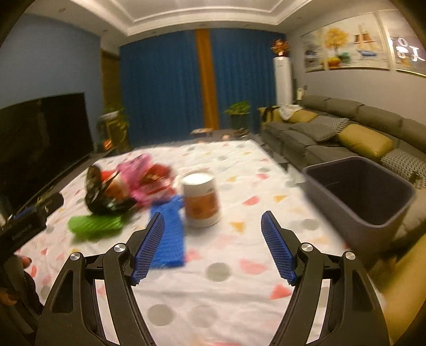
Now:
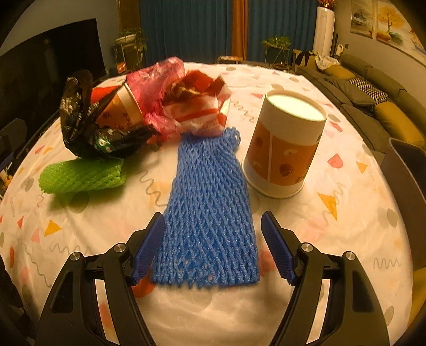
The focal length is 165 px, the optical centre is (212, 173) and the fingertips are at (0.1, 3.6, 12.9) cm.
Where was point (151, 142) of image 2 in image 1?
[136, 206]
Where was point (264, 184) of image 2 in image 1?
[193, 221]
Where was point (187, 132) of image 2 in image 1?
[155, 200]
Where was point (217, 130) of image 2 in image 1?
[170, 197]
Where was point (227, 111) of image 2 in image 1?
[176, 186]
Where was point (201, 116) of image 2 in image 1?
[161, 190]
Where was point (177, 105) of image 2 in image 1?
[147, 185]
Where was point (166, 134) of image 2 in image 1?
[144, 202]
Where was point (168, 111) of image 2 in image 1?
[143, 189]
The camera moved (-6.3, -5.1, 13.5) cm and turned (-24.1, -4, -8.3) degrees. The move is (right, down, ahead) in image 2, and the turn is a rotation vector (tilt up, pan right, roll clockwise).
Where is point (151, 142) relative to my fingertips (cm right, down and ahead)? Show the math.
Match in image 1: (136, 206)
Lens distortion: too large to triangulate
Depth ≈ 18.8 cm
Right of the camera ≈ -7.4 cm
Down from the camera ≈ -3.8 cm
Offset = (right, down, depth) − fingertips = (-7.4, -3.8, 18.8) − (0.1, 3.6, 12.9) = (-7.5, -7.4, 5.9) cm
Between the fingers? no
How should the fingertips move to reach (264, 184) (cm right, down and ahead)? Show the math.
Match in image 1: (193, 221)
Lens distortion: too large to triangulate
Depth ≈ 13.9 cm
Right of the camera ≈ 4.6 cm
Down from the camera ≈ 1.0 cm
Offset = (right, down, depth) − fingertips = (4.6, 1.0, 13.9) − (0.1, 3.6, 12.9) = (4.5, -2.6, 1.0) cm
Between the fingers? no
